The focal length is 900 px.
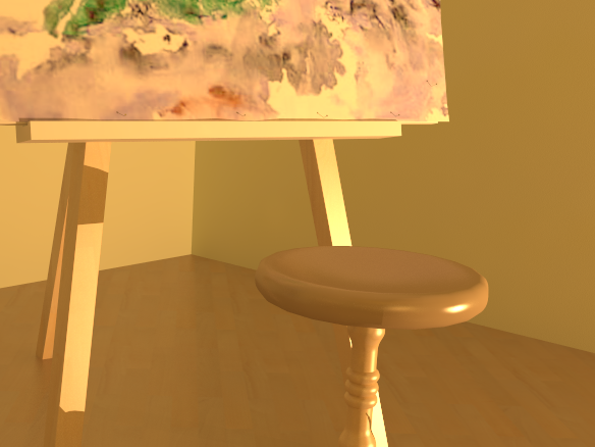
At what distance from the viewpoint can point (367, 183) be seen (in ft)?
11.1

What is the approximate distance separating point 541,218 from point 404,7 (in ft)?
4.13

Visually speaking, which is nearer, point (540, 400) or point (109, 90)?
point (109, 90)

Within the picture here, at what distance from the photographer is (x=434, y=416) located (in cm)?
229

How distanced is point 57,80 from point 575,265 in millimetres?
1968

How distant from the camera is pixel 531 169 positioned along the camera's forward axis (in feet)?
9.80

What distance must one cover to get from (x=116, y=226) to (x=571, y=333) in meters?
1.76

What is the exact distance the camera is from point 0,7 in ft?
4.65

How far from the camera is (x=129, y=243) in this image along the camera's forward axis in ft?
12.1

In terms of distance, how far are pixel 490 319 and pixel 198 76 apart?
1.81 metres

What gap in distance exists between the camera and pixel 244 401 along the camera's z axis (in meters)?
2.29

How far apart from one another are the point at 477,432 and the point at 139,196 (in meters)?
1.94

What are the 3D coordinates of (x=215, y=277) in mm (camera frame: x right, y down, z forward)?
(-328, 214, 3596)

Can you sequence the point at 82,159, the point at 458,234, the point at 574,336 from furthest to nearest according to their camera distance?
the point at 458,234 → the point at 574,336 → the point at 82,159

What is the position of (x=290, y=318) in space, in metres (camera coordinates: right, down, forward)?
(-0.02, 0.32, 3.07)

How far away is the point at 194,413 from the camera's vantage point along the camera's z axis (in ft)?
7.17

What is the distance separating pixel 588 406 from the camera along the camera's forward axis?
2.44 m

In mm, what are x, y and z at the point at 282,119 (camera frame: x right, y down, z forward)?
(-29, -197, 1734)

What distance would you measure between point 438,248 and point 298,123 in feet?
5.21

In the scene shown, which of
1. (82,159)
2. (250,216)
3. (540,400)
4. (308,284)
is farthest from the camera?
(250,216)

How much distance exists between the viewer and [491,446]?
6.99 ft

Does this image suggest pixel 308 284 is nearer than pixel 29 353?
Yes

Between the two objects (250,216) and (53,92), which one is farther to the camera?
(250,216)
